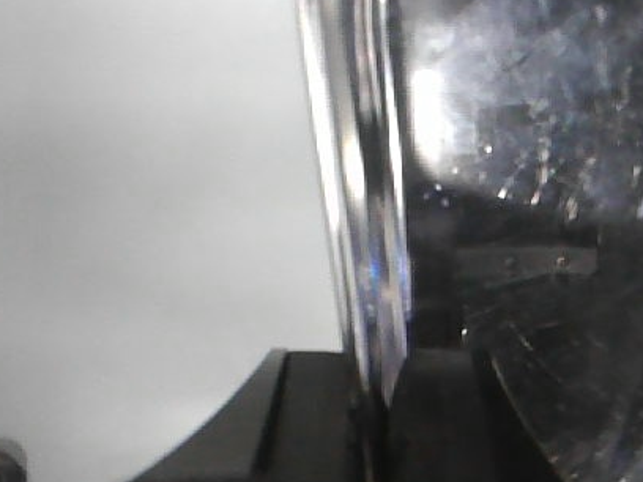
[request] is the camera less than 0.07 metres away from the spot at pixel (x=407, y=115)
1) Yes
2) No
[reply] 2
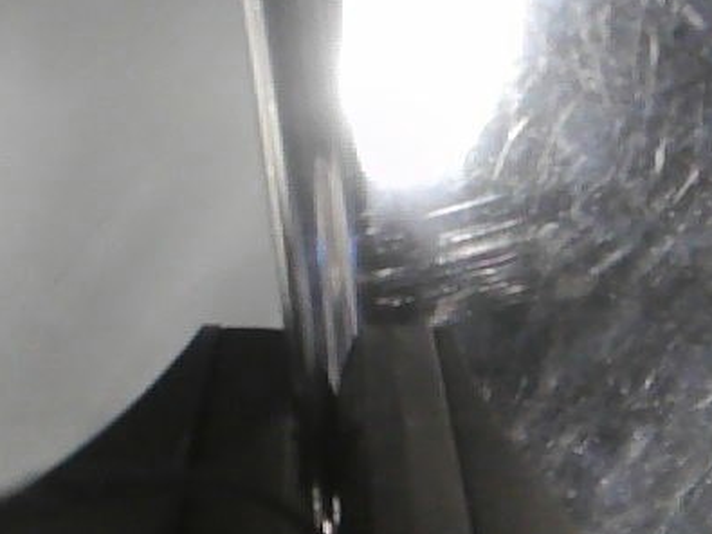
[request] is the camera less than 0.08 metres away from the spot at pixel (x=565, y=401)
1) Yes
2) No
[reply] 2
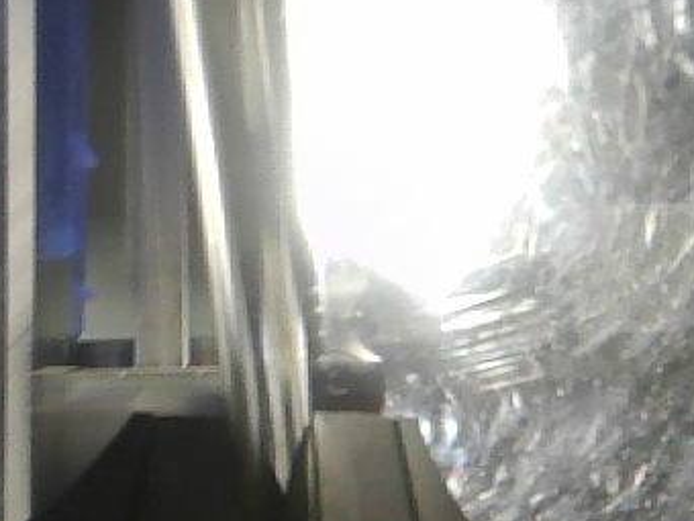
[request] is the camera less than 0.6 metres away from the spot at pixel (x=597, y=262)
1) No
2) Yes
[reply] 2
